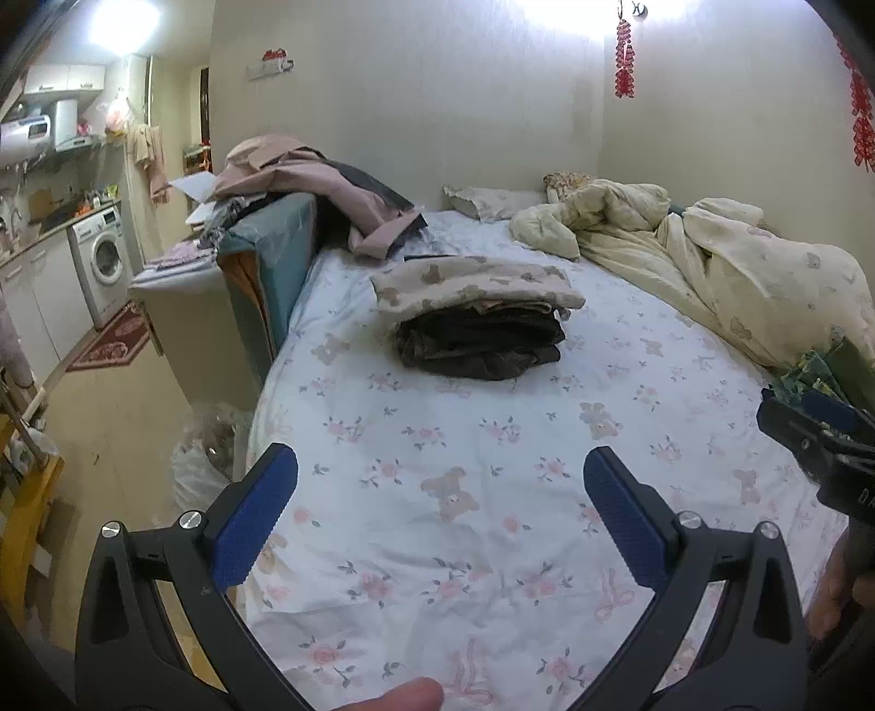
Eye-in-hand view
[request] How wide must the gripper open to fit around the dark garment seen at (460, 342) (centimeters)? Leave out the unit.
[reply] 10.1
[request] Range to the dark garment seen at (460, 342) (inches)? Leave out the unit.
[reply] 19.1
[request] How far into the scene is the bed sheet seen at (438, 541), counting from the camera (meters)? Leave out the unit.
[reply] 0.282
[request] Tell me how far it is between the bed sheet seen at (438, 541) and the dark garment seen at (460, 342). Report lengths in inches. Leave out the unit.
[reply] 11.1
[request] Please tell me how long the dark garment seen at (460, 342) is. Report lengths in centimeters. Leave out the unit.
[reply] 26.4
